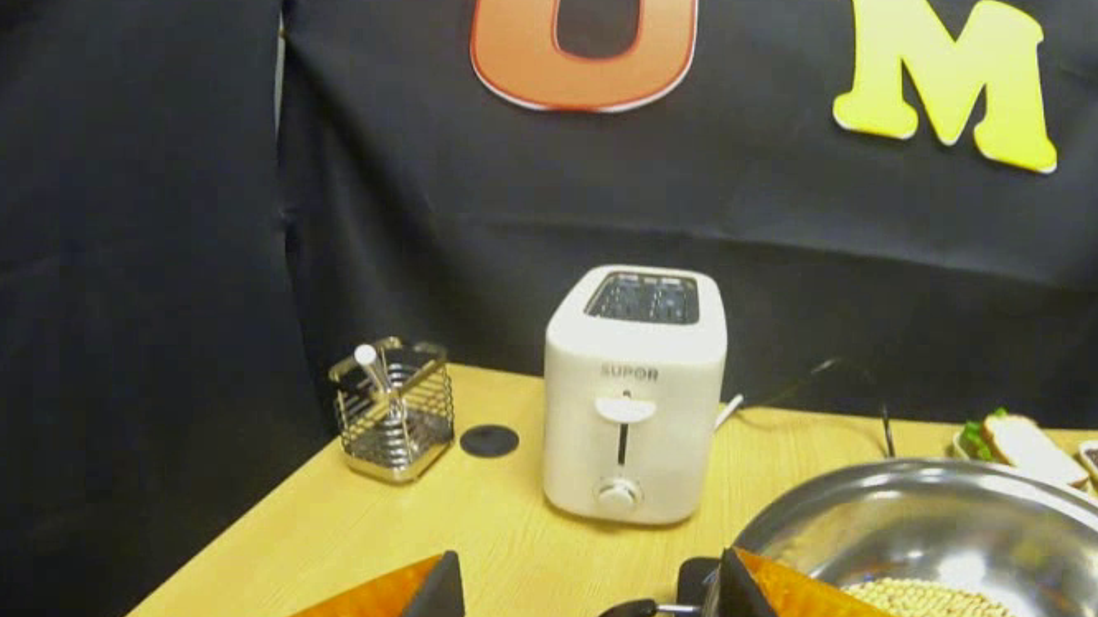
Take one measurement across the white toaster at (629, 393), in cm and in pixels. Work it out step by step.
Actual size ≈ 10.3 cm
Opposite edges: (546, 385), (718, 402)
Size in pixels = √((718 - 546)² + (402 - 385)²) = 173 px
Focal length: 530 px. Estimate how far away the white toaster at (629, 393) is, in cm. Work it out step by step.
Depth = focal length · actual size / size in pixels = 530 · 10.3 / 173 = 31.6 cm
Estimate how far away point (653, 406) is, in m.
0.300
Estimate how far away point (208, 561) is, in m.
0.236
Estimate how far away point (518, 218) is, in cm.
58.2
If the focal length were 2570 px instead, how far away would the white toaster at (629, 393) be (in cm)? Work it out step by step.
Depth = focal length · actual size / size in pixels = 2570 · 10.3 / 173 = 153.0 cm
